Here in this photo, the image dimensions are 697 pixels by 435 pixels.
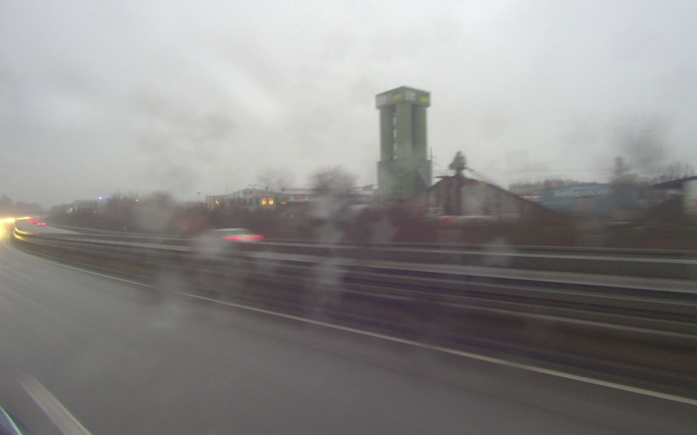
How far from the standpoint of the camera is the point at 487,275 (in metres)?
6.67

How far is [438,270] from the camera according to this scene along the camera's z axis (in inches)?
277

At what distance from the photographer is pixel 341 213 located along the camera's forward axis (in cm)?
3515

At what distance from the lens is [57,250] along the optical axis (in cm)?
2609

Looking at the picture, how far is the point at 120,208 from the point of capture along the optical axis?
78.9 m

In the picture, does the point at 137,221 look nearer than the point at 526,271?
No

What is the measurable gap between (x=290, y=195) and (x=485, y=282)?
1443 inches

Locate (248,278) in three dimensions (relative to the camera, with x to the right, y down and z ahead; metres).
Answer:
(-2.53, 1.49, 10.79)

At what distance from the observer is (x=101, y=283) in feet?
38.1

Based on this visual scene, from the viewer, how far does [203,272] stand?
1279 centimetres

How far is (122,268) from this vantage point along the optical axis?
1453 centimetres

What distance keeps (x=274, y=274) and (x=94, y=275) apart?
26.8 ft

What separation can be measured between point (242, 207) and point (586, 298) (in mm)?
48441

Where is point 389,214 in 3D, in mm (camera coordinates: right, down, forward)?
(2938, -185, 30484)

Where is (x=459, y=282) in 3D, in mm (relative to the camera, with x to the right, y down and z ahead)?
(1633, 931, 6186)

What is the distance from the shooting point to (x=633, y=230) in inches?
705

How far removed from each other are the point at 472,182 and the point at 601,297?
232 ft

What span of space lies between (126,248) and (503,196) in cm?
6356

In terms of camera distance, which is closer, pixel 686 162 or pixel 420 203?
pixel 686 162

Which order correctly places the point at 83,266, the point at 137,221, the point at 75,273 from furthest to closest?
1. the point at 137,221
2. the point at 83,266
3. the point at 75,273

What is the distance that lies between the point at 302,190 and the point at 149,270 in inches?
1156

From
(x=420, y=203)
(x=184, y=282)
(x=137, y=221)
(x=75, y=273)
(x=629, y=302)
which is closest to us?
(x=629, y=302)
